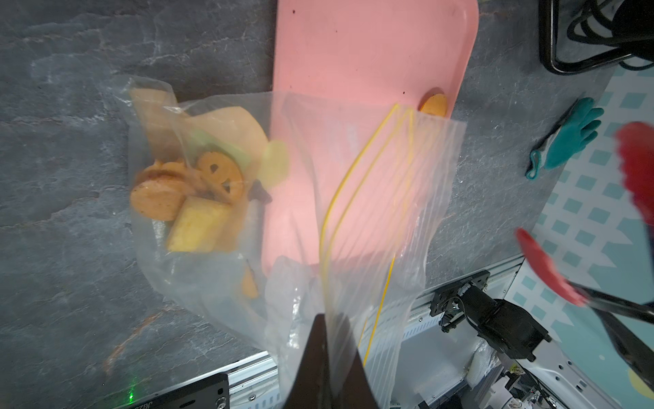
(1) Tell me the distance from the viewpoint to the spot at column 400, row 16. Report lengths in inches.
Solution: I'd estimate 8.4 inches.
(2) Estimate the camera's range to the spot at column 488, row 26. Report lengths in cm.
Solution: Maybe 27.5 centimetres.
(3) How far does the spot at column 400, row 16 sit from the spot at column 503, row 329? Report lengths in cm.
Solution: ~52.2 centimetres
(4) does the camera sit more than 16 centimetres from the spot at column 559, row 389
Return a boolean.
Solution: true
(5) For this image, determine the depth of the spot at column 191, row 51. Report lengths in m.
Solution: The camera is 0.158 metres from the spot at column 191, row 51.
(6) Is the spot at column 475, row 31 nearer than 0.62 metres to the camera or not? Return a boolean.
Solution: true
